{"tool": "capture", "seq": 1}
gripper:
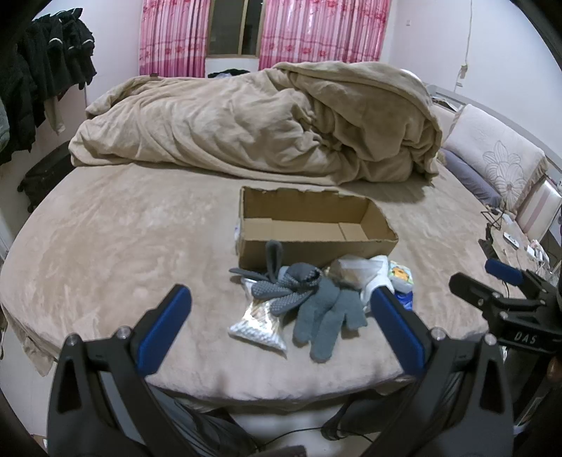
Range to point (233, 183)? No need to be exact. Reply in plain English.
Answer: That's 49 cm.
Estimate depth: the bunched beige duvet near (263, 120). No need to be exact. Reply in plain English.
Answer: I'd estimate 45 cm.
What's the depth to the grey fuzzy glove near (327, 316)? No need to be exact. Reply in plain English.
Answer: Maybe 26 cm.
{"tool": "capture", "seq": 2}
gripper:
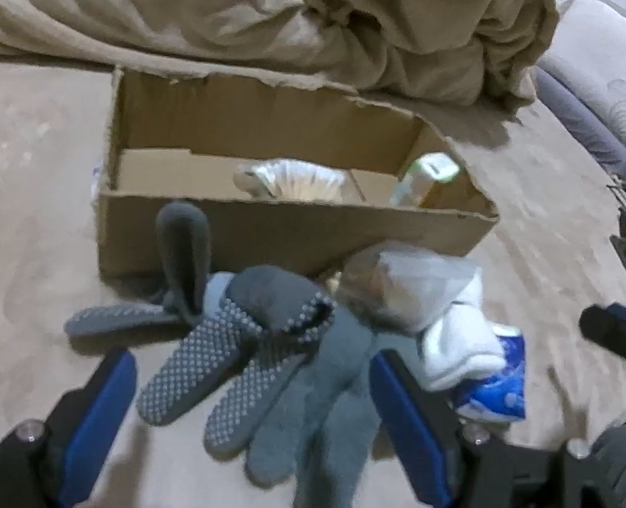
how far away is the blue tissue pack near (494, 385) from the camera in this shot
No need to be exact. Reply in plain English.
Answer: 22 cm from the camera.
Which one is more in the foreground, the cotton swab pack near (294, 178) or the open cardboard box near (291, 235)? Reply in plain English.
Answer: the open cardboard box
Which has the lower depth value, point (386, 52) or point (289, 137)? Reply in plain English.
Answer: Point (289, 137) is closer.
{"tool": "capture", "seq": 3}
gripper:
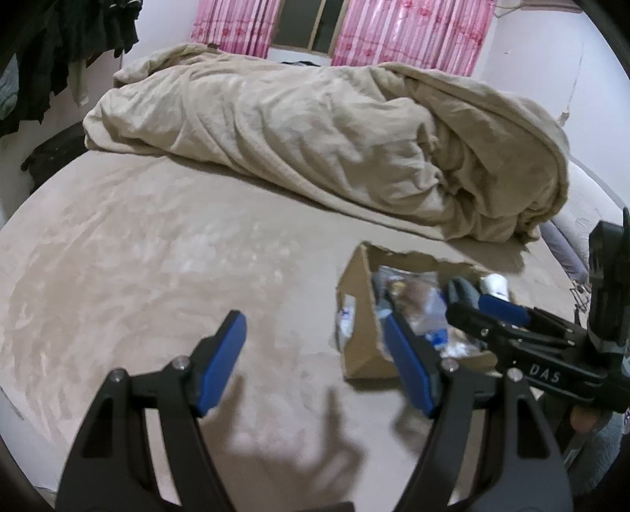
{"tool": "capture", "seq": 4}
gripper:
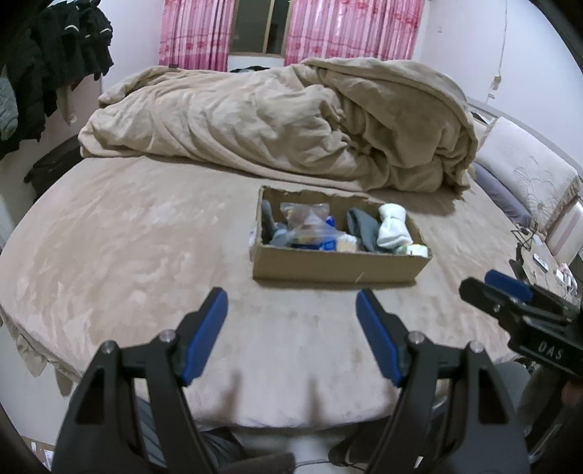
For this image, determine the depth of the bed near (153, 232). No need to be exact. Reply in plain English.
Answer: 31 cm, roughly.
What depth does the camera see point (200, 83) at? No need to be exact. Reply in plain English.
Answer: Roughly 54 cm.
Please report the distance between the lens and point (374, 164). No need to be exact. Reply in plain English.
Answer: 51 cm from the camera.
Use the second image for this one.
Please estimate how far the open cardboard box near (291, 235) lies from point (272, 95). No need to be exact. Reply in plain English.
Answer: About 12 cm.
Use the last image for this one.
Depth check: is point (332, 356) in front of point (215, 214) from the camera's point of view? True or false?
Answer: true
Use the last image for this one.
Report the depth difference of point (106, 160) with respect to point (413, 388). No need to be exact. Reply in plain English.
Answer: Point (106, 160) is 42 cm farther back.
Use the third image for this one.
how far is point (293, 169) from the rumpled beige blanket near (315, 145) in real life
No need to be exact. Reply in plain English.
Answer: Around 5 cm, point to point.
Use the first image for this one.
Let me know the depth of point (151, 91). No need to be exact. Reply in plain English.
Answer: Around 55 cm.
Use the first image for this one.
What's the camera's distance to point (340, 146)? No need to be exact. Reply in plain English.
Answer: Around 54 cm.
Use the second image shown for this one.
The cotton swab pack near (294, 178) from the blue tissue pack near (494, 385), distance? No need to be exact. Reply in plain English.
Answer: It comes to 19 cm.
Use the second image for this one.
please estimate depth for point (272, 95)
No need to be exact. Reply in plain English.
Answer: It's roughly 26 cm from the lens.
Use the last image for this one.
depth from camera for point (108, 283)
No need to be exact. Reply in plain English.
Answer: Roughly 23 cm.
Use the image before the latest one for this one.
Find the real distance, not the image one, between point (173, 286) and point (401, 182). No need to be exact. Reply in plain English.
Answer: Approximately 36 cm.
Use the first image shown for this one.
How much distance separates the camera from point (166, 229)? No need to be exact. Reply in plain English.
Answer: Its depth is about 35 cm.
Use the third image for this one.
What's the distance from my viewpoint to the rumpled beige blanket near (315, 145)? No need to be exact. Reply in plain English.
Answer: I'd say 35 cm.
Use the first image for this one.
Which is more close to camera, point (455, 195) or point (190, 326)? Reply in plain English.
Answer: Should be point (190, 326).
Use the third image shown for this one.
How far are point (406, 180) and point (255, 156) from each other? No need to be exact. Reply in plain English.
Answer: My estimate is 25 cm.
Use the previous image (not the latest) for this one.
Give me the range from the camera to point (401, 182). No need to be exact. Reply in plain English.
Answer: Close to 37 cm.
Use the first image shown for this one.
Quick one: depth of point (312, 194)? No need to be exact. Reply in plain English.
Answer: 38 cm from the camera.
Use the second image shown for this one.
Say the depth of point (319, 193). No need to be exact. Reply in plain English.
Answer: 25 cm from the camera.
